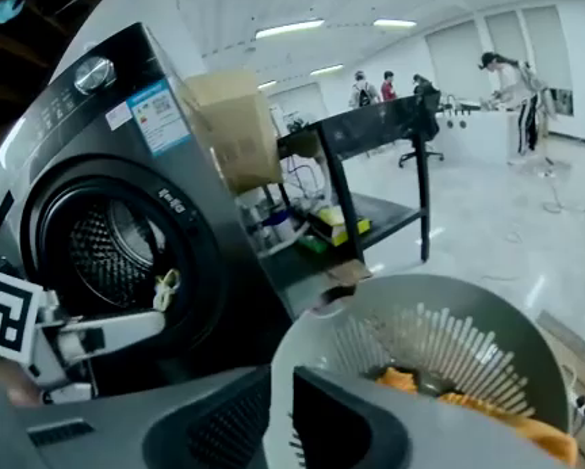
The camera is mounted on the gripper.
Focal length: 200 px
dist the washing machine at (x=117, y=190) to the black desk at (x=373, y=136)?
=> ~75 cm.
dist the surface at (x=435, y=248) to the surface at (x=233, y=216)?
=> ~127 cm.
dist the surface at (x=274, y=334) to the surface at (x=259, y=209)?
=> ~93 cm.
dist the surface at (x=439, y=159) to the surface at (x=267, y=279)?
=> ~320 cm.
Depth estimate for the washing machine at (x=117, y=190), please.
=> ~29 cm.
Who's farther from the camera here, the black desk at (x=373, y=136) or the surface at (x=267, y=279)?
=> The black desk at (x=373, y=136).
How much farther into the scene does the surface at (x=439, y=159) lie than the surface at (x=214, y=84)?
=> ~171 cm.
